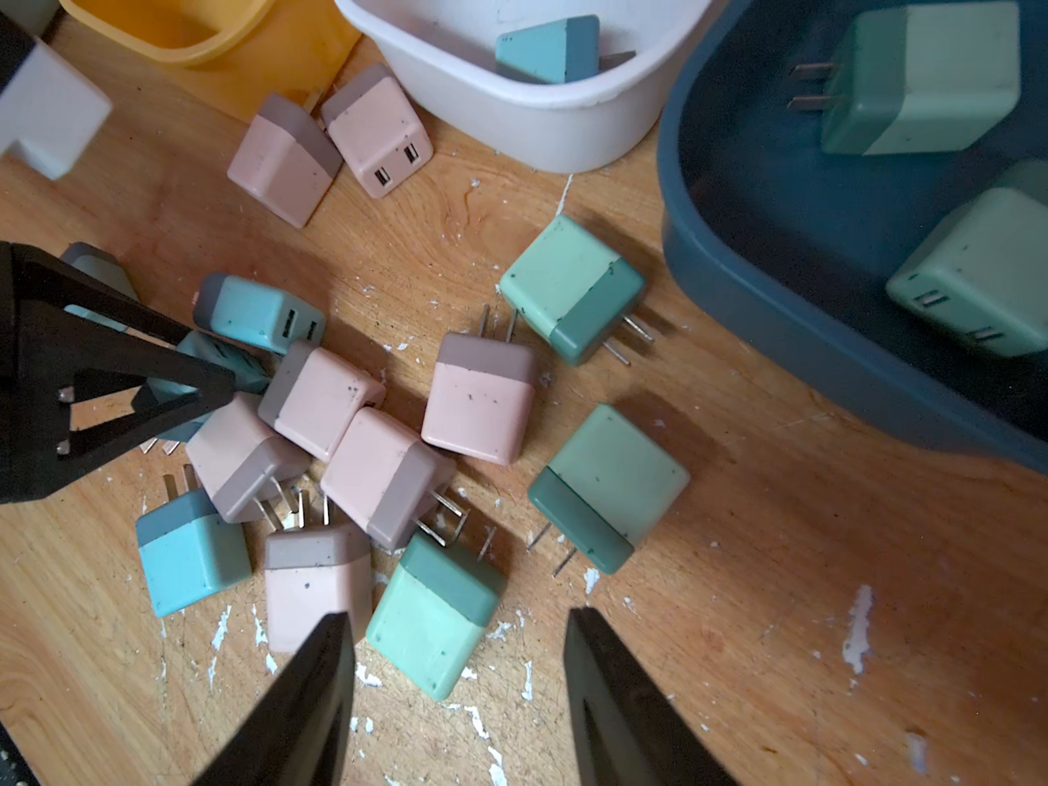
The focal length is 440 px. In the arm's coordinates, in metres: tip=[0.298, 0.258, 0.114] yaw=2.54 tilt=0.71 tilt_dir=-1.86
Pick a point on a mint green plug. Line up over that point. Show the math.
Mint green plug: pixel (431, 611)
Spot straight below the gripper: (521, 558)
Error right in the picture ≈ -0.032 m
Error up in the picture ≈ -0.016 m
Picture right, in the arm's axes = (cos(yaw), sin(yaw)) = (cos(2.54), sin(2.54)) = (-0.824, 0.566)
Picture up, in the arm's axes = (-sin(yaw), cos(yaw)) = (-0.566, -0.824)
Move = error right * picture right + error up * picture up = -0.032 * (-0.824, 0.566) + (-0.016) * (-0.566, -0.824) = (0.035, -0.005) m
Target = tip + move = (0.298, 0.258) + (0.035, -0.005) = (0.333, 0.253) m
Distance to move = sqrt(0.035^2 + (-0.005)^2) = 0.035 m
Lined up already (within 0.02 m)? 0.035 >= 0.02, so no
